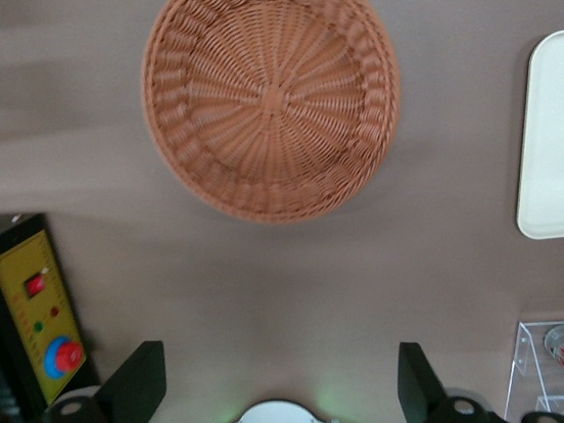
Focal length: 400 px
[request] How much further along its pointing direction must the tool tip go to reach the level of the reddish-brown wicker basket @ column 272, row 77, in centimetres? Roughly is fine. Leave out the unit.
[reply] 35
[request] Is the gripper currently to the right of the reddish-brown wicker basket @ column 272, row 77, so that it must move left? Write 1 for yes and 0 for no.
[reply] 1
